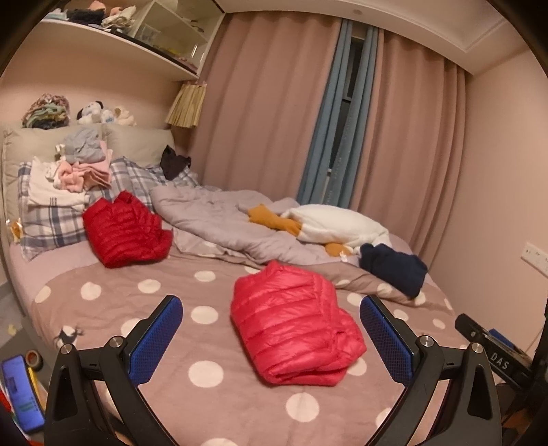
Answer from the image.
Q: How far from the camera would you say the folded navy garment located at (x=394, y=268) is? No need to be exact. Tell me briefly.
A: About 29 inches from the camera.
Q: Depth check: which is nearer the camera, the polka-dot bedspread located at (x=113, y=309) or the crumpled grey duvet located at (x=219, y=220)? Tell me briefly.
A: Looks like the polka-dot bedspread.
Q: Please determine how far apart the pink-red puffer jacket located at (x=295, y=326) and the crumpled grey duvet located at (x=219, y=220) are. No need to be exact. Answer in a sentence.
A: I get 28 inches.
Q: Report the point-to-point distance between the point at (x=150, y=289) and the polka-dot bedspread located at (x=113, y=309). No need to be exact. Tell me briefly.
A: Best guess: 5 inches.
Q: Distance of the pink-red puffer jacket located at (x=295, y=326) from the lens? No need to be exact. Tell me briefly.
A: 15 inches.
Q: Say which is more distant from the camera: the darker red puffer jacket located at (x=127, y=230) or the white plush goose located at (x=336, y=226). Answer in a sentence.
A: I think the white plush goose.
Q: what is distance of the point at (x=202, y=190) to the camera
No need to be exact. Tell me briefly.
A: Looks like 49 inches.
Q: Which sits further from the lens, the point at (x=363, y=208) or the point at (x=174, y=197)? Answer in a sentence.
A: The point at (x=363, y=208) is the more distant one.
